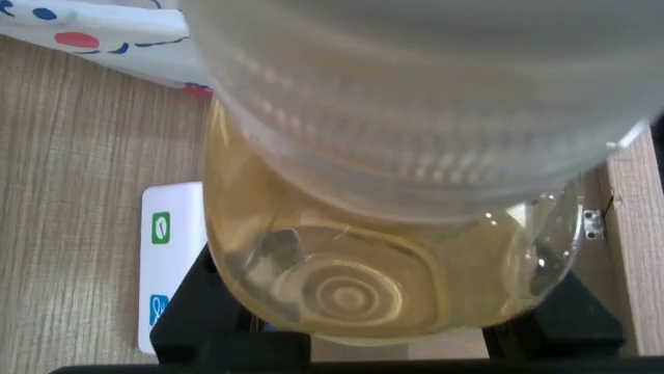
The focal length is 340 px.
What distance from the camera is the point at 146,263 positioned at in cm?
19.6

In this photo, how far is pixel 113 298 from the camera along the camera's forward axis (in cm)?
19.0

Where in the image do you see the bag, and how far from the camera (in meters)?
(93, 25), 0.127 meters

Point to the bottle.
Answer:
(384, 239)

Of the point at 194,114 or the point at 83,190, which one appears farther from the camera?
the point at 194,114

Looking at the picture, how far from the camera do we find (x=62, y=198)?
0.177 meters

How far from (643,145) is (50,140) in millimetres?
373

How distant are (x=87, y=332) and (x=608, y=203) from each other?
345mm

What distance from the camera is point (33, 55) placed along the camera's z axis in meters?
0.175

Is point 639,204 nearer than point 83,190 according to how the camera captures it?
No

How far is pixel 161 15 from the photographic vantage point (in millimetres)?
140

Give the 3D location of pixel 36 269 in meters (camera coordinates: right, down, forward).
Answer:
(-0.145, 0.042, 0.164)

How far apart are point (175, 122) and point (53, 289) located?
12.3cm

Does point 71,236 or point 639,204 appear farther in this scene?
point 639,204

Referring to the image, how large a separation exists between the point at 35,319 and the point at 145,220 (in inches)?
2.63

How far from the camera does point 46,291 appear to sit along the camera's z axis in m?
0.166

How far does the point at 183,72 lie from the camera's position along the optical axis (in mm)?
179

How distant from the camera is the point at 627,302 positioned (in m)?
0.231

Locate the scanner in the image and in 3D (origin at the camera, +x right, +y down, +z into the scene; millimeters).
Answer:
[170, 259], at (-90, 42, 188)

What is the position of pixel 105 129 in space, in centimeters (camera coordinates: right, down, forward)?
(-13.4, -3.3, 19.9)
